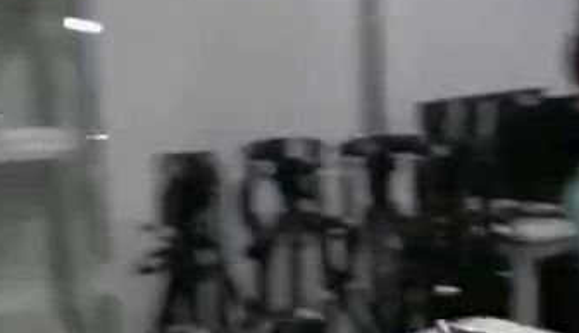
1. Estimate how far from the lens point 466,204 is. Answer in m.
1.6
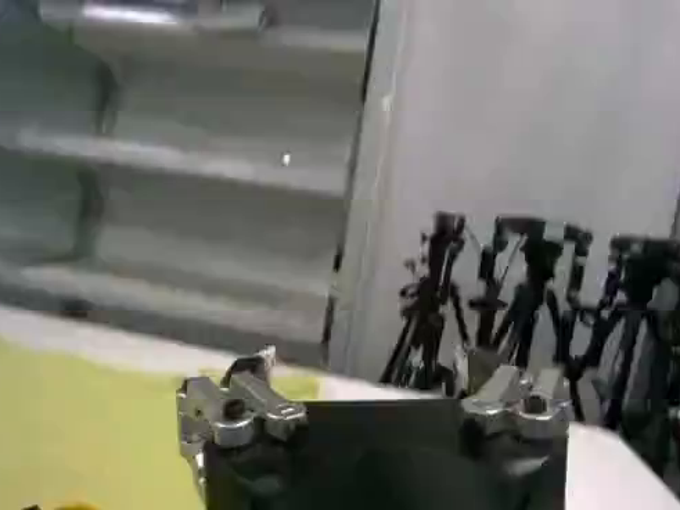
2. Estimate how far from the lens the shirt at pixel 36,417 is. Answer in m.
0.4
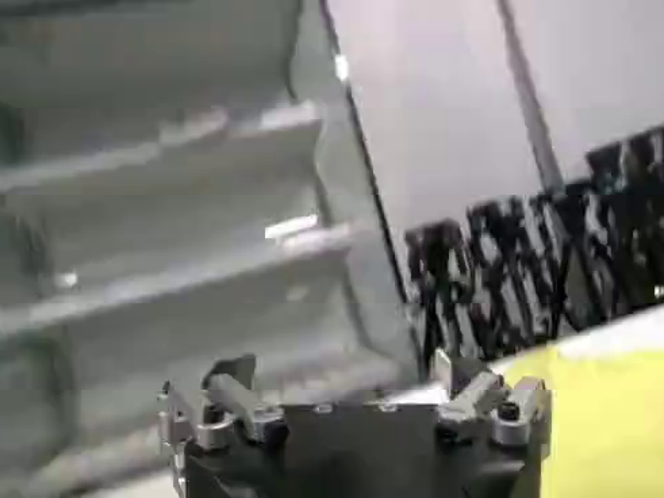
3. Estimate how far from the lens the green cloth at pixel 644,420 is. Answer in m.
0.4
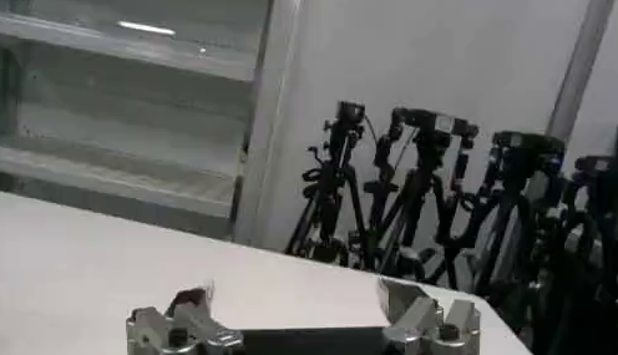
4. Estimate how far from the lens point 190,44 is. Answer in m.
1.4
